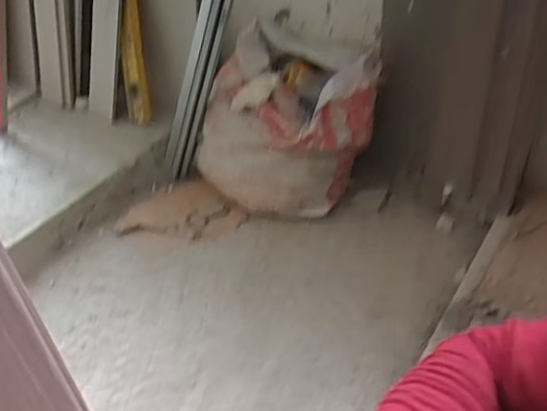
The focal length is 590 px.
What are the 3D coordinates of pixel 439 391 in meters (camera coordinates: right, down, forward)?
(0.098, 0.109, 0.344)

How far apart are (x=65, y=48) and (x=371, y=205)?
2.336ft

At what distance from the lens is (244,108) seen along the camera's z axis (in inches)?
42.84

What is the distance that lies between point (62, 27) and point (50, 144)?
0.789ft

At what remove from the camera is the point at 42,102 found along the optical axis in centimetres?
133.6

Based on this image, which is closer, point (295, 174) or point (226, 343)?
point (226, 343)

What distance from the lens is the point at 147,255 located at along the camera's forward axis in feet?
3.524

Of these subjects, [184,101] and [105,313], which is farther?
[184,101]

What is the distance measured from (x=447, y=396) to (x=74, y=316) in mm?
761

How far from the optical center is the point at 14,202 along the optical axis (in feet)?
3.585

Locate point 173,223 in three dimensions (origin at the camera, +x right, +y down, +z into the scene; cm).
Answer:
(-19.1, 3.4, 111.7)

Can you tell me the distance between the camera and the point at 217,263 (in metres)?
1.043

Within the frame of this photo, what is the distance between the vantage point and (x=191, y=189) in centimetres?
115.5

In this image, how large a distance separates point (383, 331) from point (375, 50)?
53.7 centimetres

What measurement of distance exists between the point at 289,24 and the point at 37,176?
1.888ft

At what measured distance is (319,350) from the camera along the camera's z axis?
904mm

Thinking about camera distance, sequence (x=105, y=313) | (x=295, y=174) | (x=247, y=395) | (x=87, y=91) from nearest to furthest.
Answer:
1. (x=247, y=395)
2. (x=105, y=313)
3. (x=295, y=174)
4. (x=87, y=91)

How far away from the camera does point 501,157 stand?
1.011m

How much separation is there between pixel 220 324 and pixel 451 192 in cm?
49.5

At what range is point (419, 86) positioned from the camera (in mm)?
1157

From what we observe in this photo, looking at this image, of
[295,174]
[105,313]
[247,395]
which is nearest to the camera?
[247,395]

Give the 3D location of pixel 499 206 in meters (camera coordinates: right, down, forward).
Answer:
(0.409, 0.003, 1.062)

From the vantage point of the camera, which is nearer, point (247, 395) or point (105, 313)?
point (247, 395)
